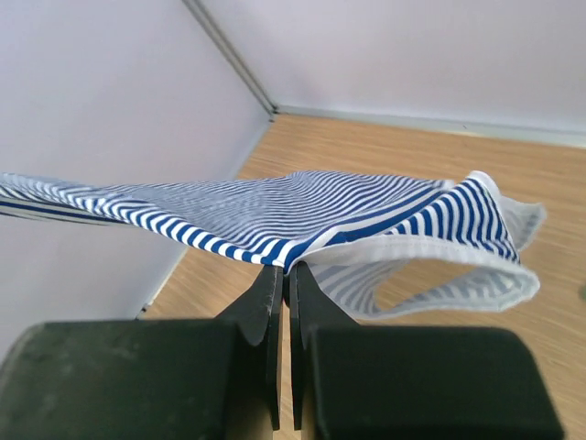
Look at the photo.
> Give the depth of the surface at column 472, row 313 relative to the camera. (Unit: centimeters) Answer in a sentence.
The z-distance from the camera to the surface at column 472, row 313 is 50.9 centimeters.
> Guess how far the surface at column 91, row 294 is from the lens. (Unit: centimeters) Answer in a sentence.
From the viewpoint of this photo, the surface at column 91, row 294 is 83.1 centimeters away.
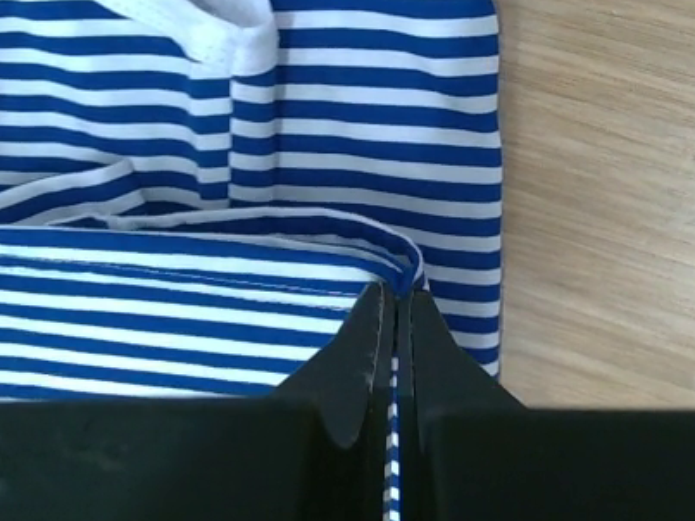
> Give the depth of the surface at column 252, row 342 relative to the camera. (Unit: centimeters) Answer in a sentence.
The z-distance from the camera to the surface at column 252, row 342 is 19.6 centimeters.
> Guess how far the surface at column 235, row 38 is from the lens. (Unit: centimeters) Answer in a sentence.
From the viewpoint of this photo, the surface at column 235, row 38 is 17.4 centimeters away.
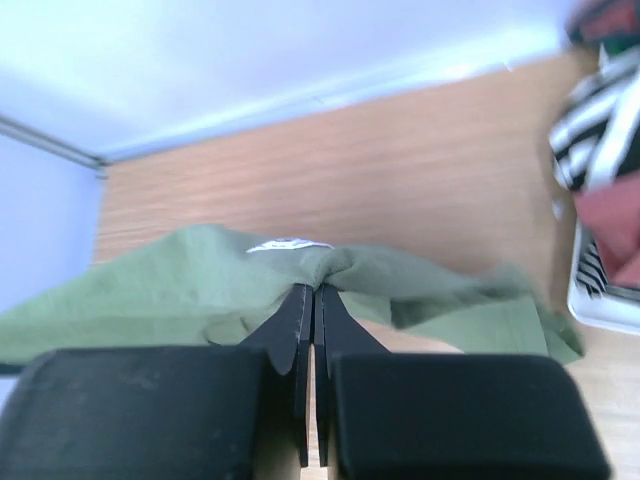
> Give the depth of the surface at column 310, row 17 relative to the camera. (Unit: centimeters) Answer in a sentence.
The z-distance from the camera to the surface at column 310, row 17 is 46.6 centimeters.
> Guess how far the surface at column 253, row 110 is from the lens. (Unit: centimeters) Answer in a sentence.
From the viewpoint of this photo, the surface at column 253, row 110 is 65.6 centimeters away.
